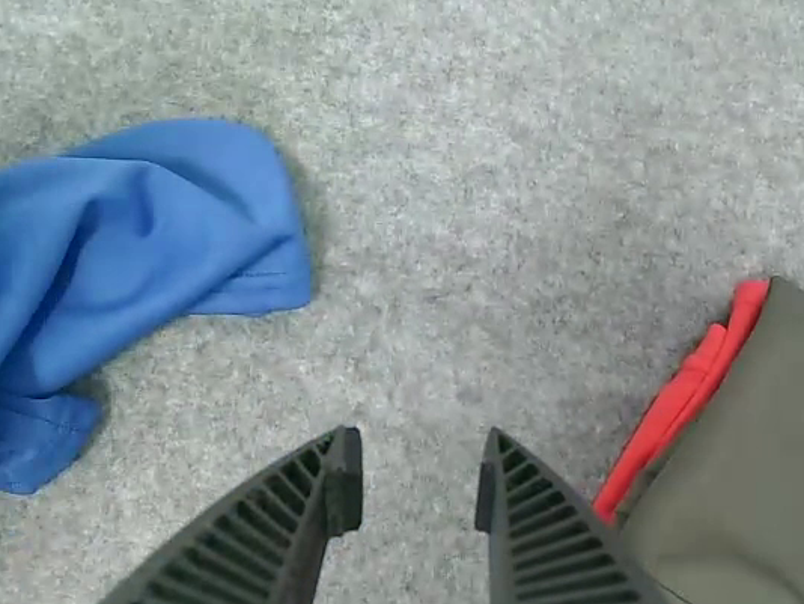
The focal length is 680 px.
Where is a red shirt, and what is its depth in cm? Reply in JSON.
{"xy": [673, 413], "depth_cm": 31.7}
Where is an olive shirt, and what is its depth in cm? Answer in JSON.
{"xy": [785, 487], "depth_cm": 29.8}
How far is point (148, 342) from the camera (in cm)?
30.5
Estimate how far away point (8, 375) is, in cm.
26.6
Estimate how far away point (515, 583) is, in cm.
9.3
